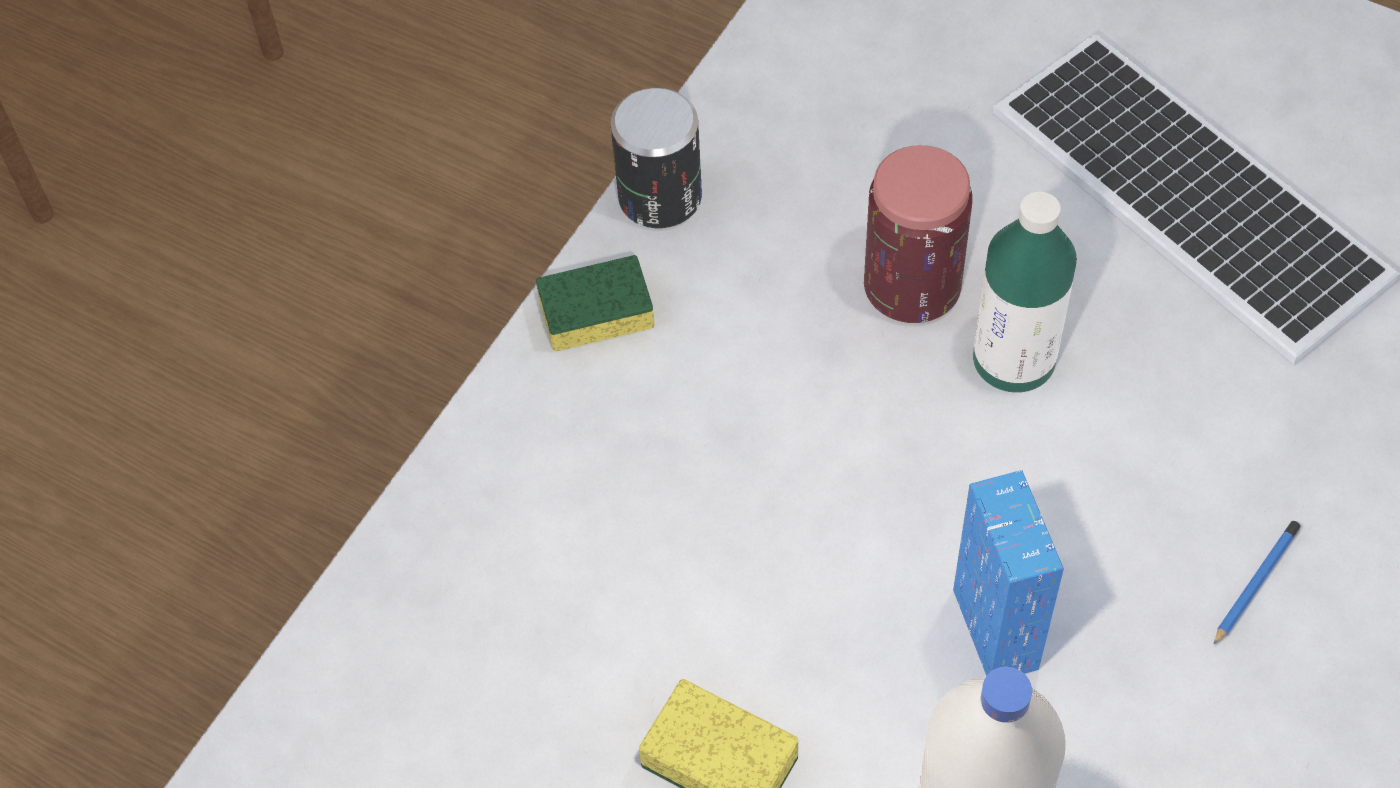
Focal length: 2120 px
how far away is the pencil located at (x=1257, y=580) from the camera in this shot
Relative to the camera, the pencil located at (x=1257, y=580) sits at a depth of 165 centimetres.
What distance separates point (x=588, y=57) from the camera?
In camera coordinates, point (x=588, y=57) has a depth of 286 centimetres.
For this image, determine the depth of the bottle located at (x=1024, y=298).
In camera coordinates, the bottle located at (x=1024, y=298) has a depth of 164 centimetres.
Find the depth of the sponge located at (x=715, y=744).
The distance from the camera to the sponge located at (x=715, y=744) is 156 centimetres.
